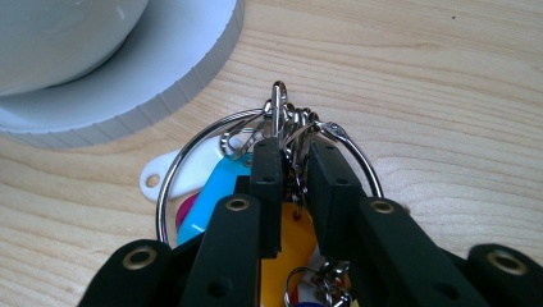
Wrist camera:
| the surface at column 42, row 143 depth from viewpoint | 13.1cm |
| the surface at column 460, row 164 ↔ the surface at column 42, row 143 distance | 18.9cm |
| the surface at column 486, row 27 camera distance | 14.6cm |
| depth reading for the surface at column 395, row 68 | 13.9cm |
